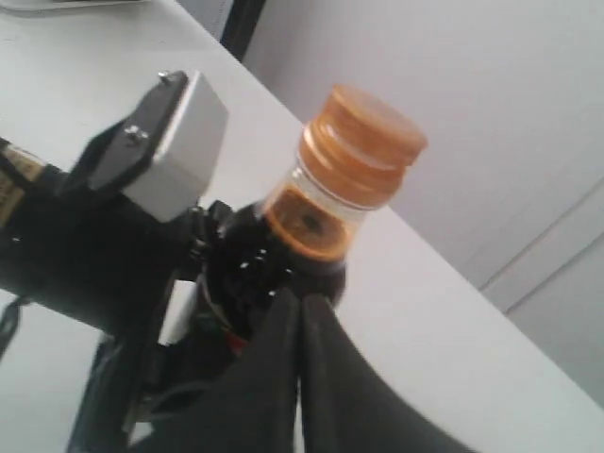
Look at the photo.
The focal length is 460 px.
How far back from the lens is point (354, 121)?
[a] 0.097 m [b] 0.156 m

b

Compared with point (351, 318), is point (155, 250) farther from the camera?
[a] No [b] Yes

a

what is distance of point (581, 332) to the camera
[a] 0.551 m [b] 0.219 m [c] 0.347 m [d] 0.874 m

d

distance camera point (524, 211)
[a] 0.526 m [b] 0.883 m

b

Can you see whether point (541, 119) or point (377, 330) is farther from the camera?
[a] point (377, 330) [b] point (541, 119)

b

How far from point (541, 119) is point (351, 318)?
[a] 0.612 m [b] 4.459 m [c] 1.187 m [d] 2.301 m

a

distance from point (155, 250) to point (354, 121)?
[a] 0.048 m [b] 0.071 m [c] 0.105 m

c

